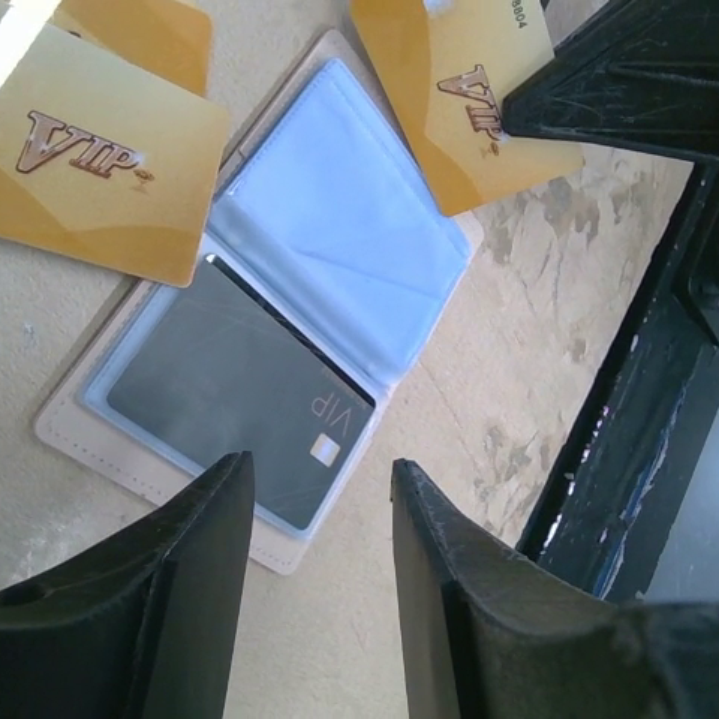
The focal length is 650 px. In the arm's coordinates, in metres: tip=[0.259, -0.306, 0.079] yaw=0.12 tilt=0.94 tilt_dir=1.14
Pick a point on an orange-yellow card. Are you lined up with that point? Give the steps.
Orange-yellow card: at (459, 51)
Going straight down, the gripper lands at: (209, 429)
Offset right in the image ≈ 0.072 m
Offset up in the image ≈ 0.120 m
Image right, in the arm's axes = (cos(yaw), sin(yaw)) = (cos(0.12), sin(0.12)) = (0.993, 0.120)
Image up, in the arm's axes = (-sin(yaw), cos(yaw)) = (-0.120, 0.993)
Move = offset right × image right + offset up × image up = 0.072 × (0.993, 0.120) + 0.120 × (-0.120, 0.993) = (0.057, 0.128) m
Goal = tip + move = (0.259, -0.306) + (0.057, 0.128) = (0.316, -0.178) m
Length of the move = √(0.057² + 0.128²) = 0.140 m
Lined up (within 0.02 m)? 0.140 ≥ 0.02, so no
